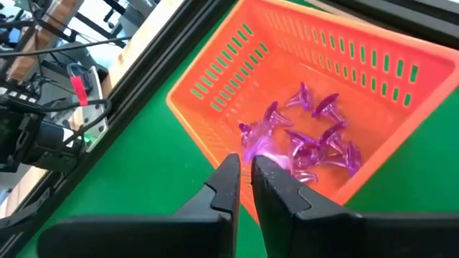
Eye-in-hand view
In image terms, is the blurred purple trinket @ x=259, y=149 left of the end effector?
(A) No (B) Yes
=> A
What's the depth to the blurred purple trinket @ x=259, y=149?
(A) 53 cm (B) 19 cm (C) 32 cm
=> B
